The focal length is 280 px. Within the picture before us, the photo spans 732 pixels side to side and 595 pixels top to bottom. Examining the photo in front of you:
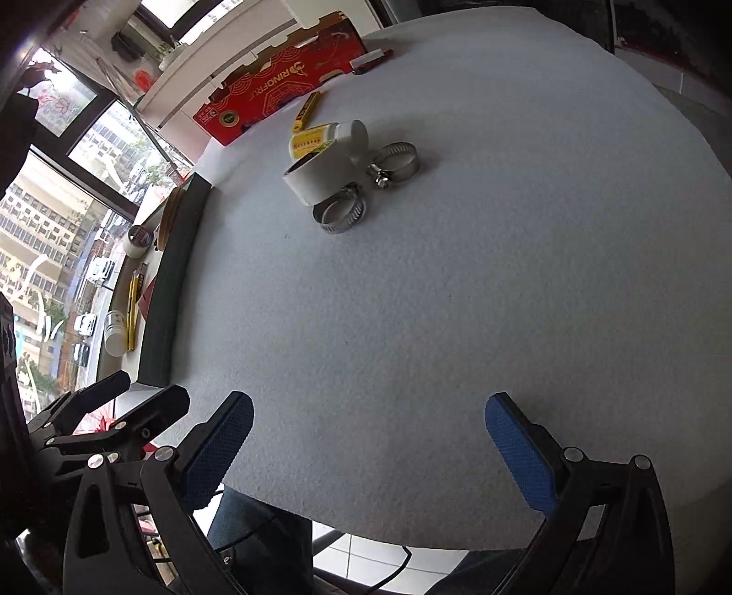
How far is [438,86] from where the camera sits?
0.209 metres

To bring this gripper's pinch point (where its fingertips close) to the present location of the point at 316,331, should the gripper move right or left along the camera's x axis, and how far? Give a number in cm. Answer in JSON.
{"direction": "left", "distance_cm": 3.3}

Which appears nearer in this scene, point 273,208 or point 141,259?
point 273,208

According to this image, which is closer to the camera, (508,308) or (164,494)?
(164,494)

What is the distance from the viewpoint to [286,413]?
0.512 feet

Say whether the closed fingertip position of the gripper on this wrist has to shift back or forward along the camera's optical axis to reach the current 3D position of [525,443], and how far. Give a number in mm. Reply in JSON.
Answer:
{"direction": "back", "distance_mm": 56}

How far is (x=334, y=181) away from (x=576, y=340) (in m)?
0.172

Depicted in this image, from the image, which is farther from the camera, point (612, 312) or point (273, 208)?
point (273, 208)

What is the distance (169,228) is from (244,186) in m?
0.101

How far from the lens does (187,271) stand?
0.270 metres

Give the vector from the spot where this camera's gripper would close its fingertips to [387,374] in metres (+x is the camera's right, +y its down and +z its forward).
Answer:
(0.008, -0.006, 0.011)

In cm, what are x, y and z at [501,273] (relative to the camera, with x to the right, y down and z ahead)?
(6.7, -2.0, 13.2)

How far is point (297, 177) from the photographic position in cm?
17.0

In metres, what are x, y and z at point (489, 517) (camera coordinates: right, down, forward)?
(0.053, 0.091, 0.093)

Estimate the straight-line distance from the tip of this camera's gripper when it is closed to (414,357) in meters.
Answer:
0.027

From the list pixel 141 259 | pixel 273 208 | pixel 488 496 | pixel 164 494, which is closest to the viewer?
pixel 164 494

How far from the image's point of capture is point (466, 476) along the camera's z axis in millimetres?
106

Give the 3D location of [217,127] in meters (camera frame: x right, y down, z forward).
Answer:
(-0.252, -0.308, 0.342)

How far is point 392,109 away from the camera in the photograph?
220mm

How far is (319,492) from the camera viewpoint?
0.427 ft

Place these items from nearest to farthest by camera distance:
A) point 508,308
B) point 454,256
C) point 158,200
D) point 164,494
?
1. point 164,494
2. point 508,308
3. point 454,256
4. point 158,200

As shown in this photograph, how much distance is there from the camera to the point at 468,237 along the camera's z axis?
0.146 m

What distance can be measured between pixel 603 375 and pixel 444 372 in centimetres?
8.0

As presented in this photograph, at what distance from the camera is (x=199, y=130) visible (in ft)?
3.747

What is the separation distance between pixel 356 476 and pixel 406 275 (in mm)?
111

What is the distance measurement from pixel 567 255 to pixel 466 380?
0.085 meters

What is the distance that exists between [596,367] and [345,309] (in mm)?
139
